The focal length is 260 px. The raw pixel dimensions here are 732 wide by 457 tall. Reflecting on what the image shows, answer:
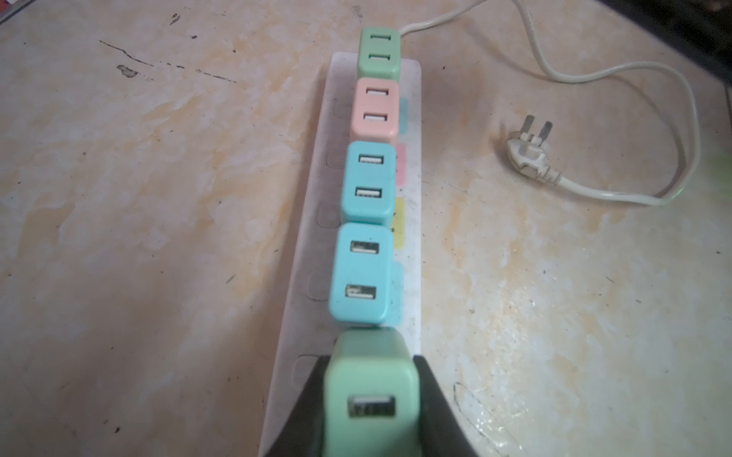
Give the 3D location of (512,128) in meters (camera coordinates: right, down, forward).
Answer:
(0.130, -0.085, 0.239)

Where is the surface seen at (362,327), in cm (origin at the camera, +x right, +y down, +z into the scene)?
(-0.4, 3.8, 10.2)

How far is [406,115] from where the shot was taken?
0.198 meters

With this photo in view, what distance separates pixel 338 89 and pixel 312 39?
10.9 centimetres

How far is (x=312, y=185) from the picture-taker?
171 millimetres

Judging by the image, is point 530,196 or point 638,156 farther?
point 638,156

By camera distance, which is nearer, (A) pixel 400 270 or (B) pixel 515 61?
(A) pixel 400 270

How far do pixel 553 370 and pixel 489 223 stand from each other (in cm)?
10.0

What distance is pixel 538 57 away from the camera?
27.0 cm

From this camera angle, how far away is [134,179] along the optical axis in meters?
0.200

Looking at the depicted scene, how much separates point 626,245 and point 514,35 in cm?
23.3

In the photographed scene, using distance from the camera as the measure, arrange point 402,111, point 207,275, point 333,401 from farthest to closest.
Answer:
point 402,111 > point 207,275 > point 333,401

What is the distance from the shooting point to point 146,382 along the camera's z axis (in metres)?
0.153

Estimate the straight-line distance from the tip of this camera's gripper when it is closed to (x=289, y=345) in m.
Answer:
0.061

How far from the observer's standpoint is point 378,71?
0.148m

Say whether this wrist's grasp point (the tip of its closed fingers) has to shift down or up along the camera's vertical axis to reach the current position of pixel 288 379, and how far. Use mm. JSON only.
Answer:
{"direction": "down", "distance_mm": 22}

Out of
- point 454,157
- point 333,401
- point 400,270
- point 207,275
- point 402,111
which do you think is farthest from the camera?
point 454,157

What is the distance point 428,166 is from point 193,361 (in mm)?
211

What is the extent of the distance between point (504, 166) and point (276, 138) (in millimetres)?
198

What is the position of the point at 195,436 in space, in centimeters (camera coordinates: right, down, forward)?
(-10.0, 11.2, 14.5)

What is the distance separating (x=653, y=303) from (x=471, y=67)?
24.2 centimetres

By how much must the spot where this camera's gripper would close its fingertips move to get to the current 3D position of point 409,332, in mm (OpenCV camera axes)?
(22, 5, 49)

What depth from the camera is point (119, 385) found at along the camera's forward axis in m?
0.152

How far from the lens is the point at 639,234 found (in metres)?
0.207

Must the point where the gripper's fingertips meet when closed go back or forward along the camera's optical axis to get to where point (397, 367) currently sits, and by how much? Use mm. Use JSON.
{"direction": "back", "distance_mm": 26}

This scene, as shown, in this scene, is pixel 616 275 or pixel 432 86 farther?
pixel 432 86

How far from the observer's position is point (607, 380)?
6.59 inches
